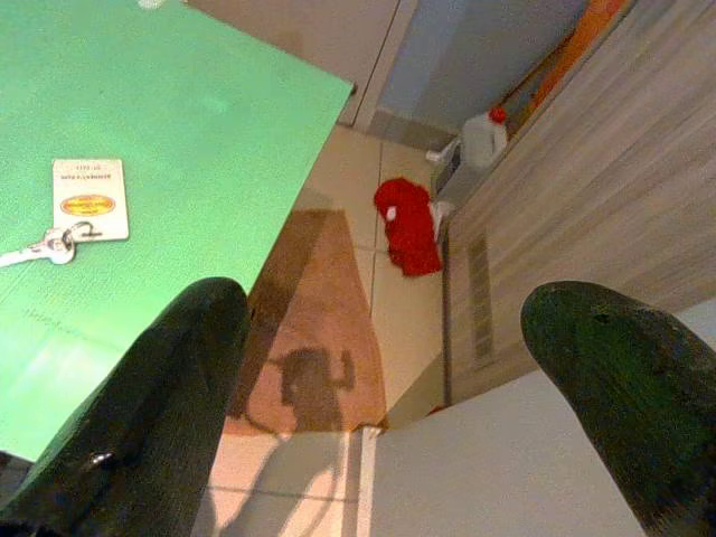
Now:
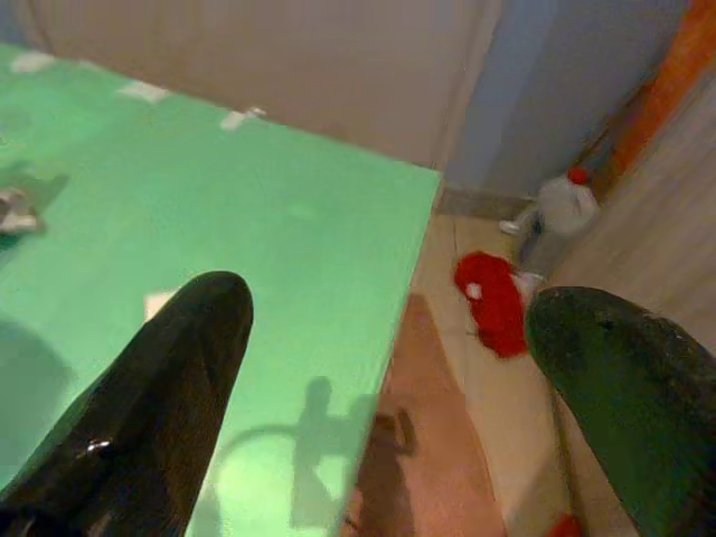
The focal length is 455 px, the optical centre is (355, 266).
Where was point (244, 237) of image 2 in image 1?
[153, 119]
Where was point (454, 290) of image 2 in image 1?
[373, 211]
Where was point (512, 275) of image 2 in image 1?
[429, 203]
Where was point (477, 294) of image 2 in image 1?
[393, 217]
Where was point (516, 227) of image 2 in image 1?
[440, 158]
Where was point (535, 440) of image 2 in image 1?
[425, 347]
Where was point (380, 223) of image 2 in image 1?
[288, 123]
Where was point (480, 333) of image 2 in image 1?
[391, 252]
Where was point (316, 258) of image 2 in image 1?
[221, 147]
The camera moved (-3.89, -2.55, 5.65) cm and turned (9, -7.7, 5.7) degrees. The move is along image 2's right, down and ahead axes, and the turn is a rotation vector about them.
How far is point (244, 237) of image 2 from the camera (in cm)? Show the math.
Same point in image 1: (153, 119)
Lens distortion: small
Corrected for the turn = (153, 119) rotated by (-9, 7.7, -5.7) degrees = (219, 216)
Parallax in x = 219 − 244 = -25 px
Pixels from centre = 219 − 355 = -136 px
Depth = (focal length × move right − pixels from centre × move ahead) / parallax = (455 × (-3.89) − (-136) × 5.65) / (-25) = (-1769.95 − (-768.4)) / (-25) = -1001.55 / (-25) = 40.1 cm
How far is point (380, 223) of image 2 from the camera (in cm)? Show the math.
Same point in image 1: (288, 123)
Lens distortion: small
Corrected for the turn = (288, 123) rotated by (-9, 7.7, -5.7) degrees = (341, 204)
Parallax in x = 341 − 380 = -39 px
Pixels from centre = 341 − 355 = -14 px
Depth = (focal length × move right − pixels from centre × move ahead) / parallax = (455 × (-3.89) − (-14) × 5.65) / (-39) = (-1769.95 − (-79.1)) / (-39) = -1690.85 / (-39) = 43.4 cm
